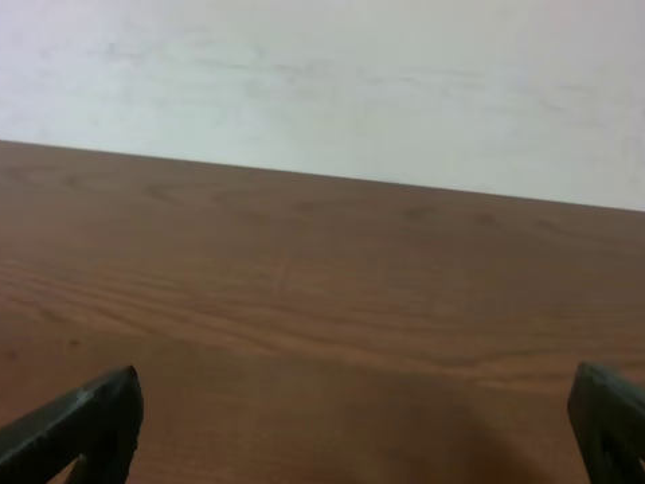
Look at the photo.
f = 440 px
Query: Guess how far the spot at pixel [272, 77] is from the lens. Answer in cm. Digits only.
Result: 56.6
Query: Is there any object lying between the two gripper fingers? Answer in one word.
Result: No
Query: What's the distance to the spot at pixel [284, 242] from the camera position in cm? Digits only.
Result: 46.3
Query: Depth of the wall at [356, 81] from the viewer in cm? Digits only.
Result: 54.7
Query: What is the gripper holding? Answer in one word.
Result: Nothing
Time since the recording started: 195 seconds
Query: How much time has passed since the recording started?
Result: 195 seconds
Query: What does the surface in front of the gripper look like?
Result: It is a brown surface with a visible wood grain.
